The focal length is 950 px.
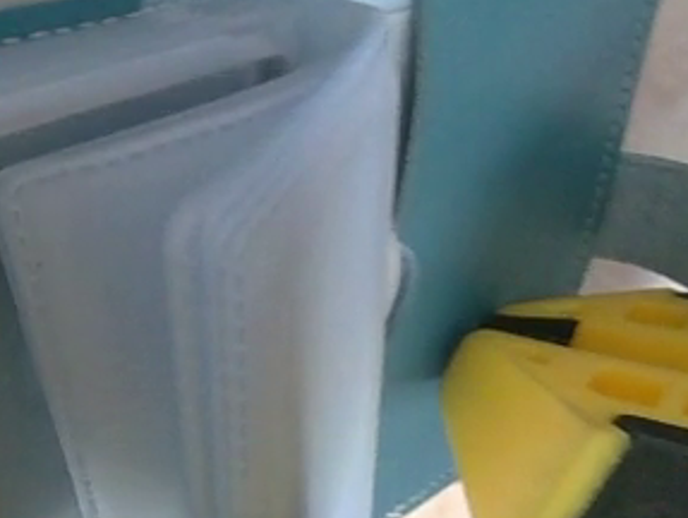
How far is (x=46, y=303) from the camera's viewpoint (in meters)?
0.086

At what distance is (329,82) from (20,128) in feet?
0.106

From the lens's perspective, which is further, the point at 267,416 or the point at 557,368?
the point at 557,368

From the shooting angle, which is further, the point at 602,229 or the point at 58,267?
the point at 602,229

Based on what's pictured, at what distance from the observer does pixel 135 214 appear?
87 millimetres

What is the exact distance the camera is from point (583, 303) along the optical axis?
17.8 centimetres

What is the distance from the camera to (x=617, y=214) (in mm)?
185

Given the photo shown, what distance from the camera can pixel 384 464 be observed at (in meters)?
0.168

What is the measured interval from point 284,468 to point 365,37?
49 mm

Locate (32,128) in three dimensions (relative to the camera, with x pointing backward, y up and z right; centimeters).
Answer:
(-8.7, 1.3, -3.0)

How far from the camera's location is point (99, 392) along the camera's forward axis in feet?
0.298

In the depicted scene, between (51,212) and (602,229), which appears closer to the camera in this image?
(51,212)

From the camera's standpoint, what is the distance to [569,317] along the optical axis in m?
0.170

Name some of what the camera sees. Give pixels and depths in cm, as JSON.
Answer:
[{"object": "card holder", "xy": [533, 109], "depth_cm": 15.5}]

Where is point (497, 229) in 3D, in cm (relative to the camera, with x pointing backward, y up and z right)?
(-16.2, 0.5, 2.5)

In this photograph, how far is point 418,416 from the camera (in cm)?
16.9

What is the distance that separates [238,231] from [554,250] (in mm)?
110
